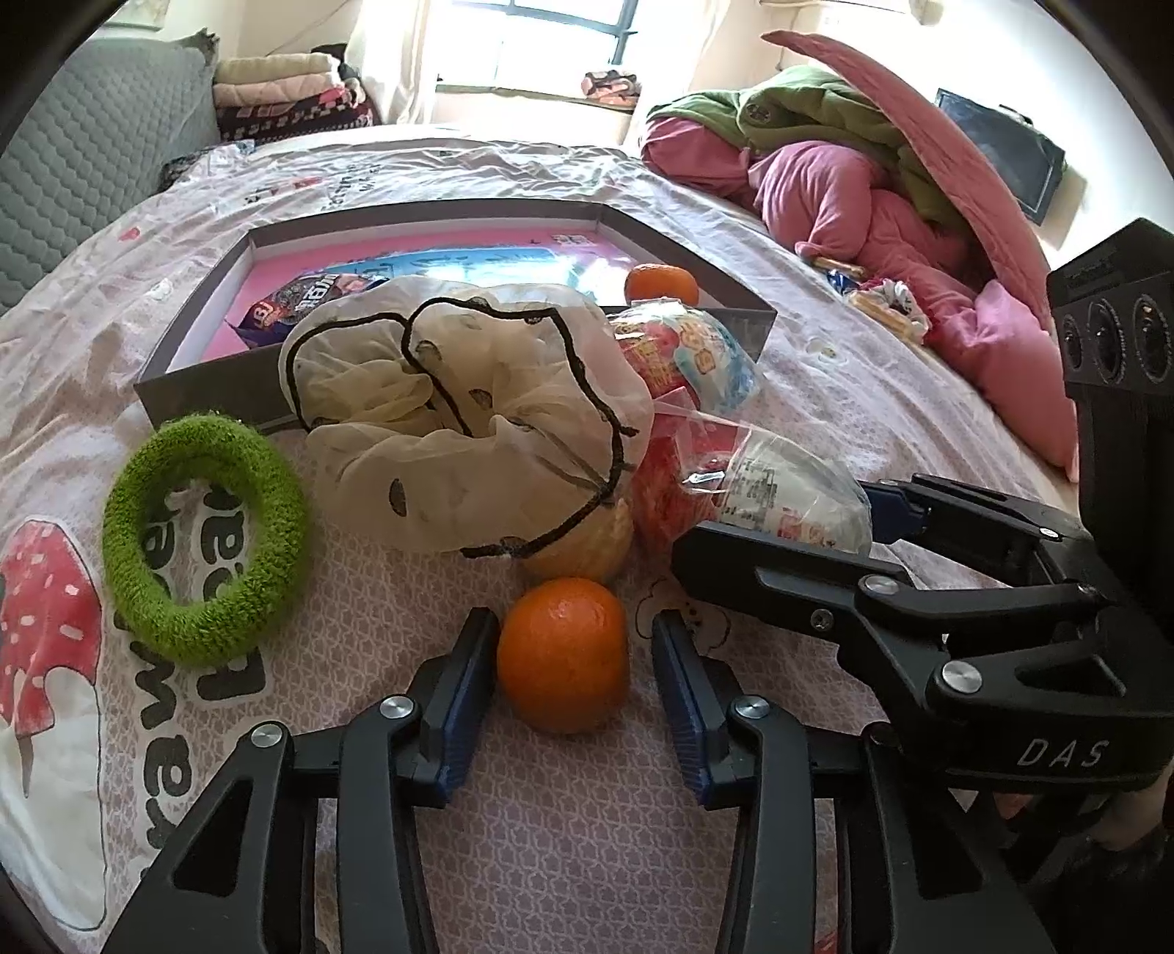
Which direction, left or right as seen in the image, should the green scrunchie be nudged to get it farther from the orange located at (563, 654)?
left
Does a tool sliding straight from the orange located at (563, 654) to the green scrunchie move toward the image's left edge?
yes
